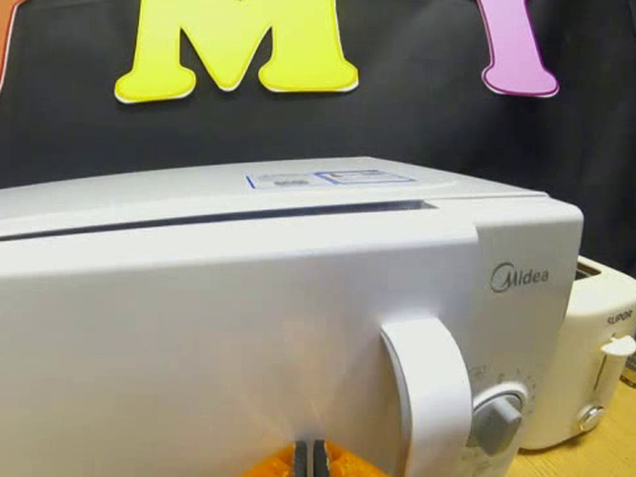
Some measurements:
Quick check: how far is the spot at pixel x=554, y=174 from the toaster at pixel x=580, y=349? 20.8 inches
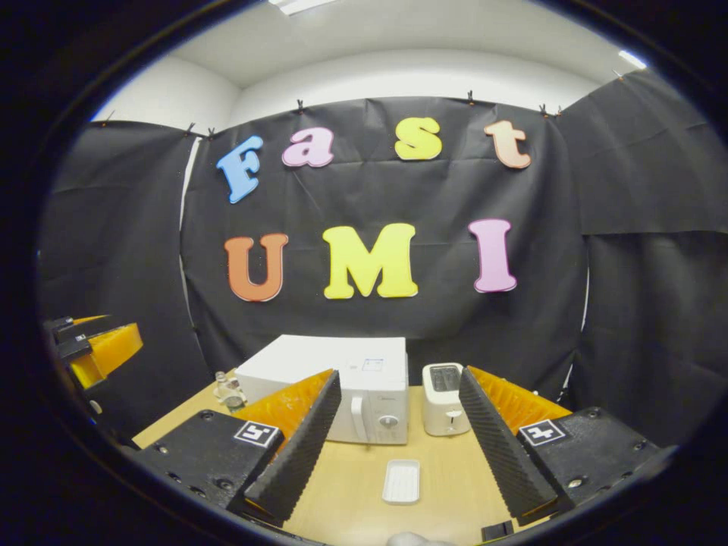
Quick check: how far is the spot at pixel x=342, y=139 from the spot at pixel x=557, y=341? 53.7 inches
